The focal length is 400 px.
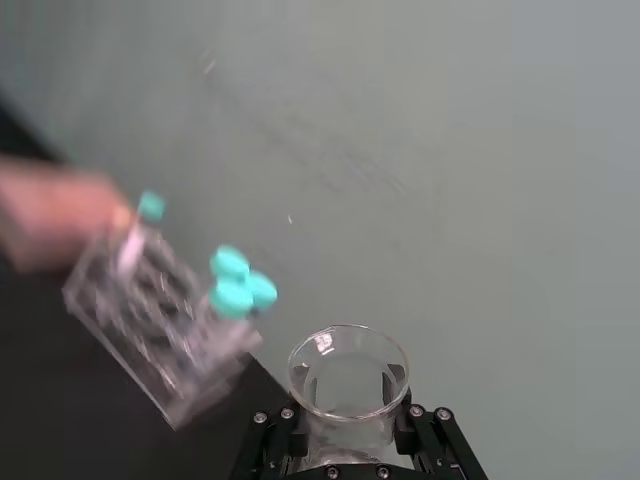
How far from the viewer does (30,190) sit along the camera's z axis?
38.1 centimetres

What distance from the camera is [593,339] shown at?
55.2 cm

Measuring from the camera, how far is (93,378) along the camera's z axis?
12.73 inches

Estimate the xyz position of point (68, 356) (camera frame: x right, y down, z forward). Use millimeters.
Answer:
(-209, 97, 326)

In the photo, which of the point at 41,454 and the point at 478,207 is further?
the point at 478,207

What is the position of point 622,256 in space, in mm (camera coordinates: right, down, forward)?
(412, 21, 530)

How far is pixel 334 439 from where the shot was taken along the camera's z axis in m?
0.127

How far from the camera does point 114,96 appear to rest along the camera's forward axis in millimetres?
880

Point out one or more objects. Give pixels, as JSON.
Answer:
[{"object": "beaker", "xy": [349, 365]}]

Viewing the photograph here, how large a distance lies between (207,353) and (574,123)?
554 millimetres

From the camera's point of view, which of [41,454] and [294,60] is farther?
[294,60]

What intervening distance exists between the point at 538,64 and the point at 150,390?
0.627 meters

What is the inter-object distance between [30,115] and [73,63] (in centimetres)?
20.7

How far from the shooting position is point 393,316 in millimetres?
664

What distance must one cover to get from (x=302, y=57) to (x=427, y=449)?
0.693 meters

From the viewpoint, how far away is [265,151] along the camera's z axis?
734 mm

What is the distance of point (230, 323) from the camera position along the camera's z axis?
12.25 inches
